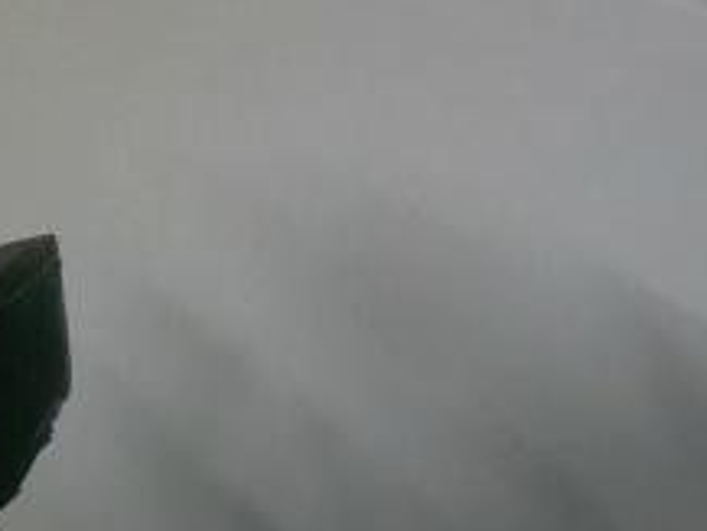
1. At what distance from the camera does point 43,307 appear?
Approximately 8.2 centimetres.
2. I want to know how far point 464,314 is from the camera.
Approximately 14.2 centimetres.
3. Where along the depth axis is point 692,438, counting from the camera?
Approximately 12.7 centimetres.
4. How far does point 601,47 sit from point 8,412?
Approximately 16.3 centimetres.
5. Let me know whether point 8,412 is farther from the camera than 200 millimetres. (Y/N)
N.
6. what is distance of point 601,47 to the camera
Approximately 18.1 centimetres.
